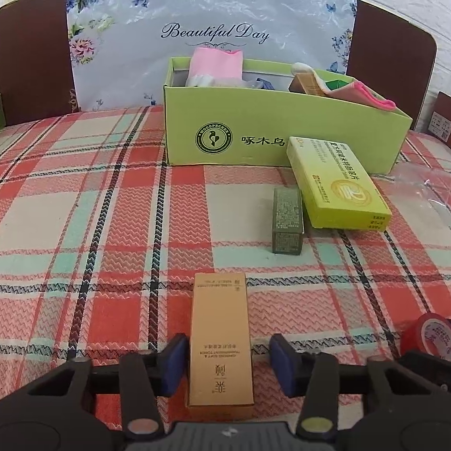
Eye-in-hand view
Does the right side of the frame lie nearer to the yellow medicine box seen at x=336, y=183 than the left side does?
(A) no
(B) yes
(B)
Relative to the yellow medicine box seen at x=336, y=183, is the camera's pointing error a rightward one?
(A) no
(B) yes
(A)
